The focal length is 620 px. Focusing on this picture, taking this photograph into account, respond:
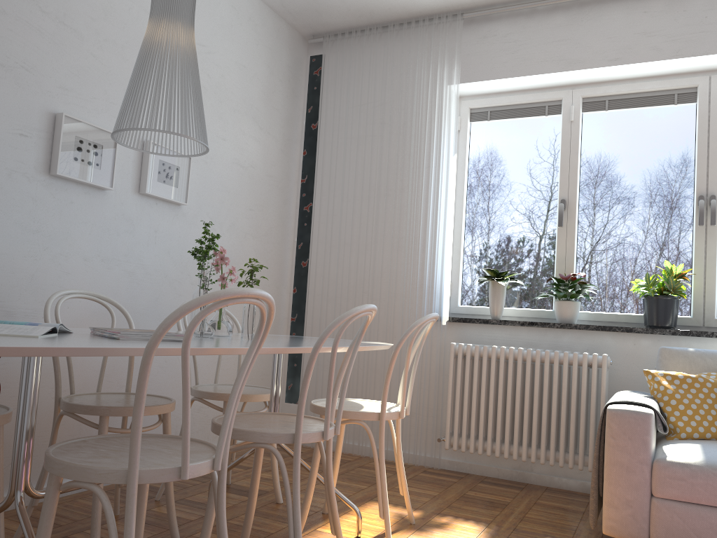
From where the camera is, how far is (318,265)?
14.0 feet

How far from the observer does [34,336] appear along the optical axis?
1466 millimetres

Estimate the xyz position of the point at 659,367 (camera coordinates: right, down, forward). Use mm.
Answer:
(1495, 435, 3086)

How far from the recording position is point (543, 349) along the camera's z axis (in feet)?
11.5

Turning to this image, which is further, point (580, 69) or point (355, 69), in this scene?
point (355, 69)

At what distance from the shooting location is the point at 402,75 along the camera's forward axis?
162 inches

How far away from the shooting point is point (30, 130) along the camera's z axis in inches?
103

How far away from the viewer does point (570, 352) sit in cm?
344

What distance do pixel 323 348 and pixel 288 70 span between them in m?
2.89

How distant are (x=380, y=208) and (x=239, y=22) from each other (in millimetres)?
1452

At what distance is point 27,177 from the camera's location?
260cm

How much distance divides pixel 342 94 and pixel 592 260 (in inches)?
78.6

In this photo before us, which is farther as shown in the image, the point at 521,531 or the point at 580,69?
the point at 580,69

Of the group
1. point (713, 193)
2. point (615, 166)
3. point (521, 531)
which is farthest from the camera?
point (615, 166)

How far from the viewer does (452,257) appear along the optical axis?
13.7ft

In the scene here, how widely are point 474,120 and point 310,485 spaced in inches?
109

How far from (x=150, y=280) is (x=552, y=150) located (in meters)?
2.58

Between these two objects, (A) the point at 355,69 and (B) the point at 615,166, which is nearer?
(B) the point at 615,166

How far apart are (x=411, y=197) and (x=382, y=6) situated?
125 centimetres

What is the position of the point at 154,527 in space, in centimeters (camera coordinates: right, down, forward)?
(-81, 98, 246)

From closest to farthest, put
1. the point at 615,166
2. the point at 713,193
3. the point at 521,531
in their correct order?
1. the point at 521,531
2. the point at 713,193
3. the point at 615,166

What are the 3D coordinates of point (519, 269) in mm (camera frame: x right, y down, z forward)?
(1035, -68, 4001)

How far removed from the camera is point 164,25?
189cm
